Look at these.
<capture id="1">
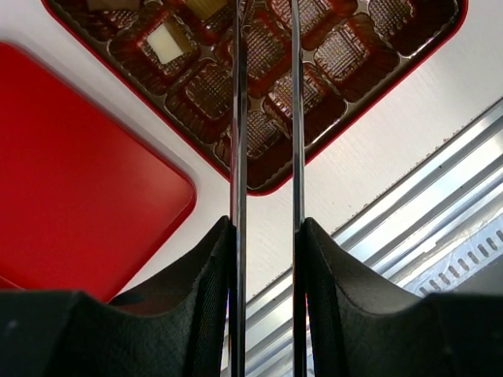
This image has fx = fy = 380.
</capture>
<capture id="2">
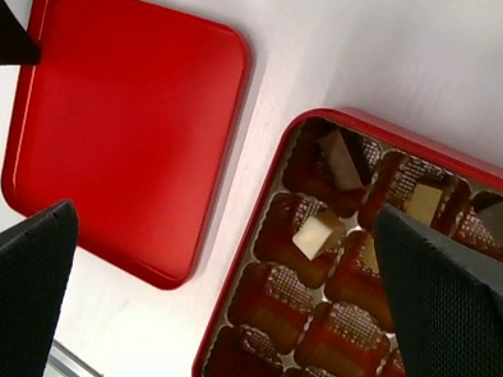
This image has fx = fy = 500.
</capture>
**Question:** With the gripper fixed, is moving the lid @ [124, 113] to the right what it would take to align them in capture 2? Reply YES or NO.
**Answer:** YES

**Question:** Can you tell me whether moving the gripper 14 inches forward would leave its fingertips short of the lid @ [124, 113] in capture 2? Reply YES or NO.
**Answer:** NO

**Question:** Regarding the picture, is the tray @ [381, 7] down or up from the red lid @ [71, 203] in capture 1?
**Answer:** up

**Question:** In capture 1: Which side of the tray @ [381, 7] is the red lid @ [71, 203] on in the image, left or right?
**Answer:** left

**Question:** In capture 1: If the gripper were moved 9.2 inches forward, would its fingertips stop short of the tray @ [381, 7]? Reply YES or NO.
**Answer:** NO

